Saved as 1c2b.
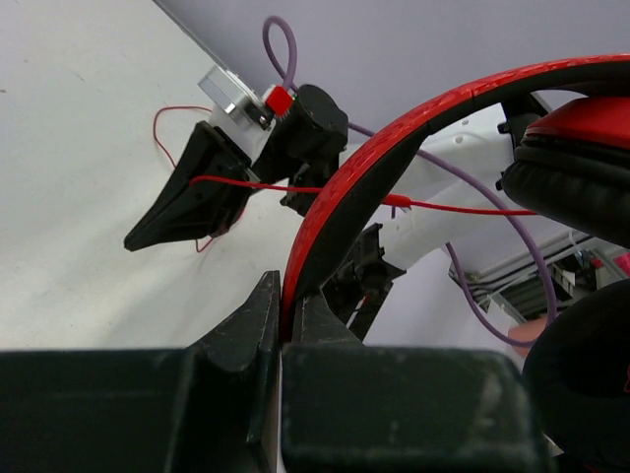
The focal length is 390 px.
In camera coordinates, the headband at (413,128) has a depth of 111 mm.
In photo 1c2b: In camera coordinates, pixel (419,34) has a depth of 666 mm.
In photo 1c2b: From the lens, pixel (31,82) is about 560 mm away.
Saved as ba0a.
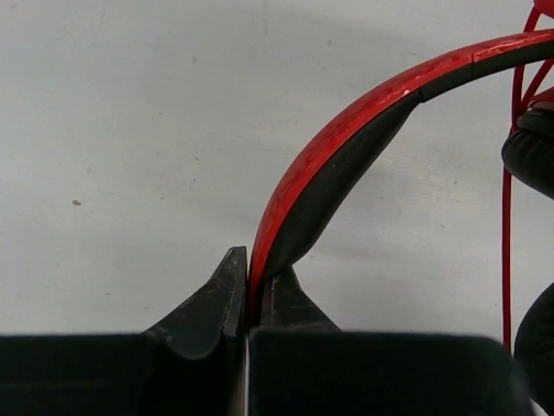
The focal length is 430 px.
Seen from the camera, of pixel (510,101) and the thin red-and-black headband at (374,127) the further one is pixel (510,101).
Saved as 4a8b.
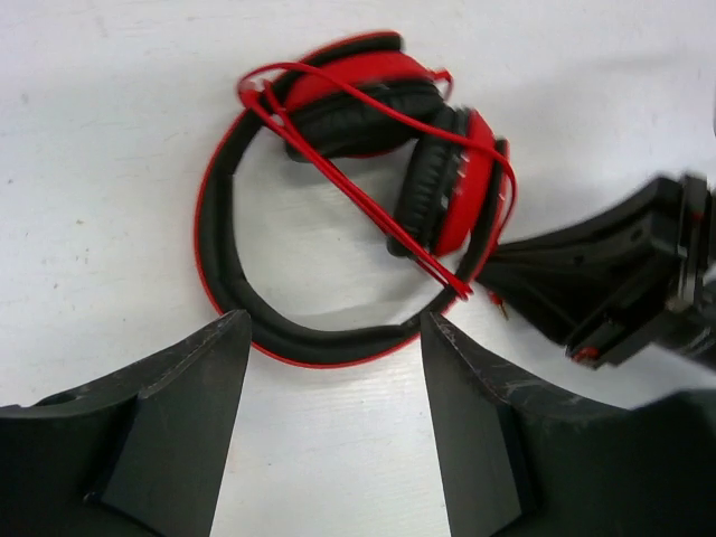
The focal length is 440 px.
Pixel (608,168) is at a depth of 305 mm.
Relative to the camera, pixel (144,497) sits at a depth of 78 mm.
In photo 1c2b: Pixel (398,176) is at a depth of 118 mm.
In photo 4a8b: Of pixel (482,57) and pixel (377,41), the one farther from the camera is pixel (482,57).
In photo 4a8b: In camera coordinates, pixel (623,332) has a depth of 224 mm.
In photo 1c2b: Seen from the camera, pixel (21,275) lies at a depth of 440 mm.
